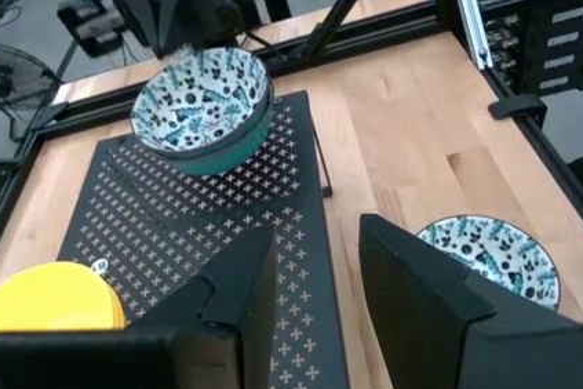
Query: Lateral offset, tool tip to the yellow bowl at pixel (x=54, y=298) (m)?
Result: 0.145 m left
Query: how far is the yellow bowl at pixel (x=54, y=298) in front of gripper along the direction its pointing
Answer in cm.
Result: 13.0 cm
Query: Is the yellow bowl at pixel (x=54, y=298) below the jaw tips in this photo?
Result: yes
